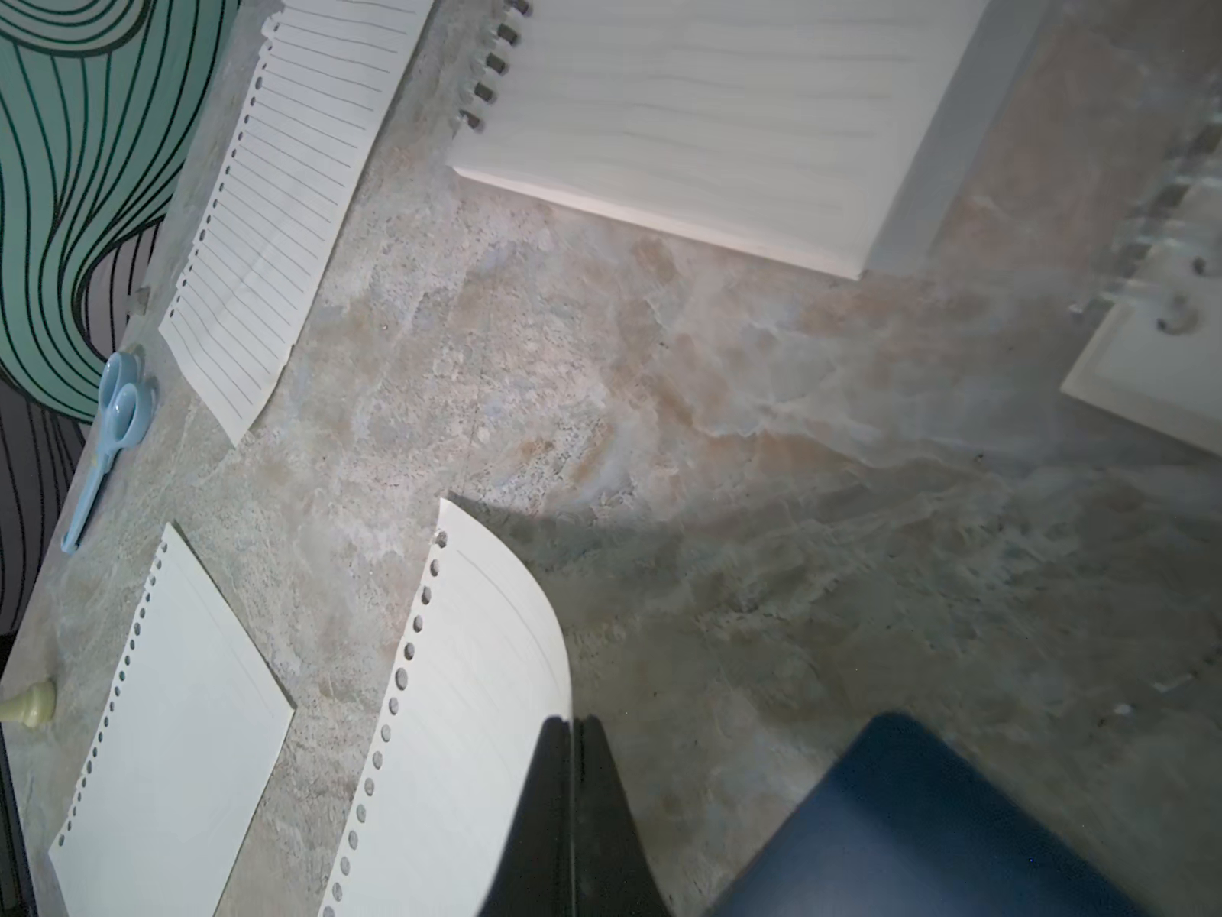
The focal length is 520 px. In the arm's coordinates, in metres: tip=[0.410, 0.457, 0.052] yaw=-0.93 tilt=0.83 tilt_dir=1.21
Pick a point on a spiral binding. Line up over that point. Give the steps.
Spiral binding: pixel (501, 33)
Going straight down, the gripper lands at: (647, 701)
Error right in the image ~ -0.046 m
Error up in the image ~ 0.209 m
Image right, in the arm's axes = (cos(yaw), sin(yaw)) = (cos(-0.93), sin(-0.93)) = (0.598, -0.802)
Image up, in the arm's axes = (-sin(yaw), cos(yaw)) = (0.802, 0.598)
Move = error right * image right + error up * image up = -0.046 * (0.598, -0.802) + 0.209 * (0.802, 0.598) = (0.140, 0.162) m
Goal = tip + move = (0.410, 0.457) + (0.140, 0.162) = (0.550, 0.619) m
Length of the move = sqrt(0.140**2 + 0.162**2) = 0.214 m
Lined up before moving (within 0.02 m)? 0.214 >= 0.02, so no
